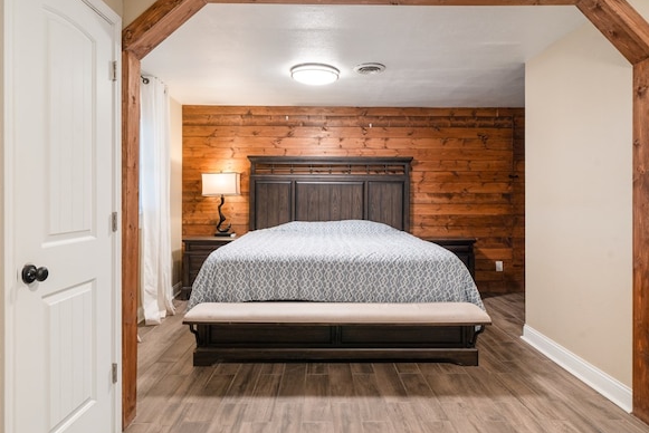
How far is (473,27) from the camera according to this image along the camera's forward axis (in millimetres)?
2873

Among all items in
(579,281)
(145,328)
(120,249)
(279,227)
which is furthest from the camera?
(279,227)

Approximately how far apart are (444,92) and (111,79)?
12.1 feet

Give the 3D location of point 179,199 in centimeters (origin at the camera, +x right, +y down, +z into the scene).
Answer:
(-190, -23, 519)

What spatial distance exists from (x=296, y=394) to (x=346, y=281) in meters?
0.88

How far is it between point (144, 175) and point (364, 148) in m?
2.71

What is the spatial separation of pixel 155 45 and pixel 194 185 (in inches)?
130

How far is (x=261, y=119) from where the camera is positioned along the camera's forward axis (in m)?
5.26

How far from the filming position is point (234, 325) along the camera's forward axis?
111 inches

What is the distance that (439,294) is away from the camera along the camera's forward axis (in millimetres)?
2957

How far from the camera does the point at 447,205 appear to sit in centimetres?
527

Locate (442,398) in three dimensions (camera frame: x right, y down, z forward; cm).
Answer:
(71, 110, 234)

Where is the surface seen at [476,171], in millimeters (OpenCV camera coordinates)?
(2055, -611, 5250)

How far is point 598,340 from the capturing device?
2.48 m

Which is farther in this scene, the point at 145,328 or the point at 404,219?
the point at 404,219

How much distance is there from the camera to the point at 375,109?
5.25m

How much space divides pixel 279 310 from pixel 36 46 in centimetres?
199

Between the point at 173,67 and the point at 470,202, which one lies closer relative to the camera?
the point at 173,67

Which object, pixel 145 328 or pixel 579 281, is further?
pixel 145 328

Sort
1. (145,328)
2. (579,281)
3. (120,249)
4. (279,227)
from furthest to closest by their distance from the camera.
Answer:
(279,227) > (145,328) > (579,281) > (120,249)

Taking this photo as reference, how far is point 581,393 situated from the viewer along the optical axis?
2397mm

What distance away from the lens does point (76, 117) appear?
167cm

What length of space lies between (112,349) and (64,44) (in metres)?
1.38
